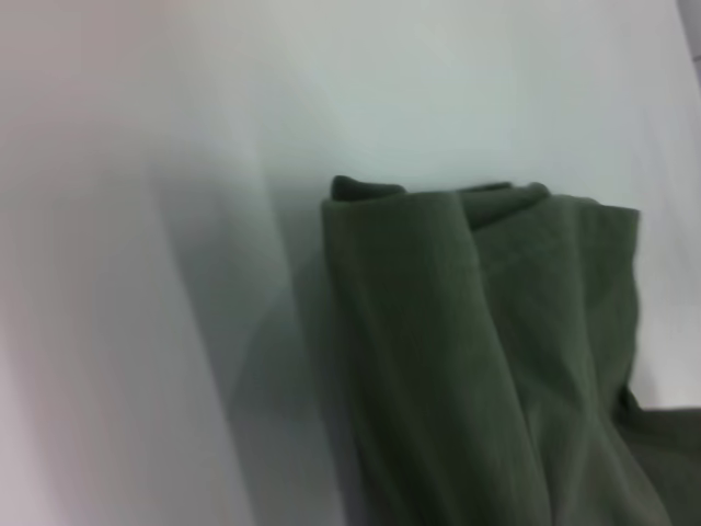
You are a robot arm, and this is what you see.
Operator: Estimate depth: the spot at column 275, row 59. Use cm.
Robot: 23.8 cm
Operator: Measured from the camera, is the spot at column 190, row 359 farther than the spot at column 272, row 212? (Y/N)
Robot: N
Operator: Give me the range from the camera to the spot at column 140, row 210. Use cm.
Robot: 18.9 cm
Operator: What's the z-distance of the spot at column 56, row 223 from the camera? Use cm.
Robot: 17.3 cm
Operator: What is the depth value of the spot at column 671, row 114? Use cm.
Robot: 56.5 cm
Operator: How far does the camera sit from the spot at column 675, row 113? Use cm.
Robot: 57.3 cm
